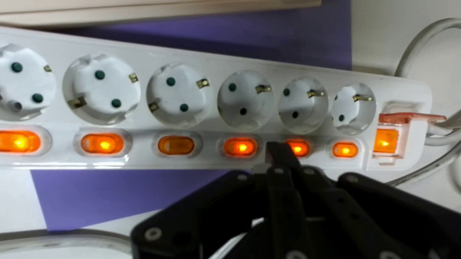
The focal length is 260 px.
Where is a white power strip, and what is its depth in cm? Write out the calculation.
Position in the image: (156, 78)
Endpoints: (202, 168), (217, 54)
Apparent span = sqrt((217 - 202)**2 + (168 - 54)**2) = 115 px
True span ~ 7.2 cm
Distance = focal length * true span / apparent span = 260 * 7.2 / 115 = 16.3 cm
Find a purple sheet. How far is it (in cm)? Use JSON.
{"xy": [87, 197], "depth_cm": 18.9}
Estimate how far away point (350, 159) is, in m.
0.204
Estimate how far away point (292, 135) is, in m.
0.185
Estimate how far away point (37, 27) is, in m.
0.147
